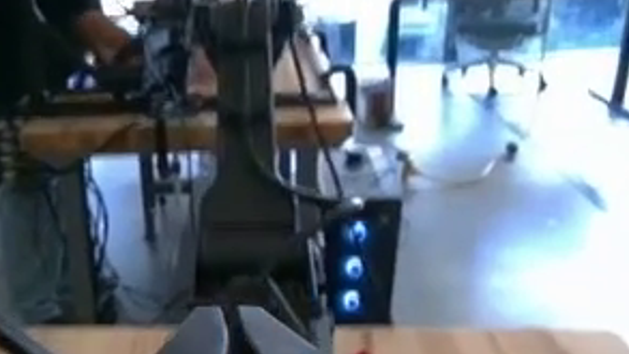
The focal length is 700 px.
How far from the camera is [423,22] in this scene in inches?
182.14

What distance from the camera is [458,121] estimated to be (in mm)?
4367

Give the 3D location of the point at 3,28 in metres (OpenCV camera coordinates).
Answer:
(-0.781, -0.379, 1.679)

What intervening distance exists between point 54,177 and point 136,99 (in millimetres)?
275

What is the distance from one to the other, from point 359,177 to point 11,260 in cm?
111.2

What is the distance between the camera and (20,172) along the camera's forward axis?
1.676 metres

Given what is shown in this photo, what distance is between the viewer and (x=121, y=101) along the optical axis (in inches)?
66.96

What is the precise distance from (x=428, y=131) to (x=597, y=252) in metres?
1.485

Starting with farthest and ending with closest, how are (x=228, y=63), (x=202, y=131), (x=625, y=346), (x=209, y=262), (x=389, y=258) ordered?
(x=389, y=258), (x=202, y=131), (x=625, y=346), (x=228, y=63), (x=209, y=262)

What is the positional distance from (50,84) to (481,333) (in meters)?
1.338

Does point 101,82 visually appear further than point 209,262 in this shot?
Yes

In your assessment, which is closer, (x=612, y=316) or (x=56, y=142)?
(x=56, y=142)

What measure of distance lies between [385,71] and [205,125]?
2.983 metres

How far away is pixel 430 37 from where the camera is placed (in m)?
4.669

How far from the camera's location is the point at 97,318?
5.803ft

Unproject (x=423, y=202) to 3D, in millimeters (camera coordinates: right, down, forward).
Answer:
(475, 120, 3315)

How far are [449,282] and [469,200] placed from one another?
0.742 m

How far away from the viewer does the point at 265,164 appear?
1.478 ft

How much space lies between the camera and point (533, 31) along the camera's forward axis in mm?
4627

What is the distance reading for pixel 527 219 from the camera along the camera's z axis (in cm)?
315.2

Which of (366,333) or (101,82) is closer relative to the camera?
(366,333)

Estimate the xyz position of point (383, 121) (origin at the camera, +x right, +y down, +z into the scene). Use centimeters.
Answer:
(37.6, -32.0, 426.1)

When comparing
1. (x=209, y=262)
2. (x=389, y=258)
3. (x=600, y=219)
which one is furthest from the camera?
(x=600, y=219)
